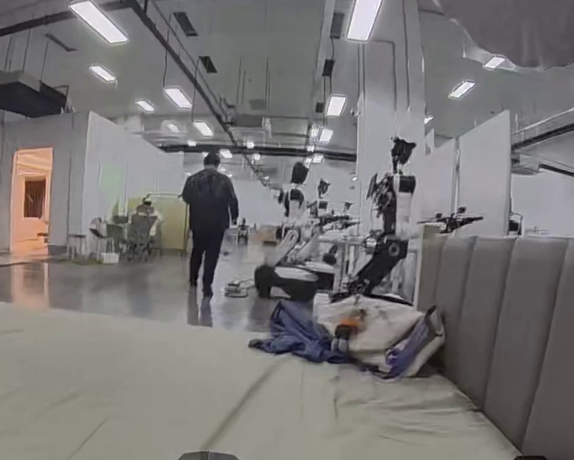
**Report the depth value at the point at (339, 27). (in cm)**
I'd say 652.5 cm.

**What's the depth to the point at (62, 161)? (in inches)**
That's 257.8 in.

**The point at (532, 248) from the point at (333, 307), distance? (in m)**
About 0.630 m, straight-line.

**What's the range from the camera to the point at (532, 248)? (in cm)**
Estimated at 60.9 cm.

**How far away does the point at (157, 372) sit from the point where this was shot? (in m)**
It's 0.715 m away.

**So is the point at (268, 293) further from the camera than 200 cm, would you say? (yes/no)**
yes

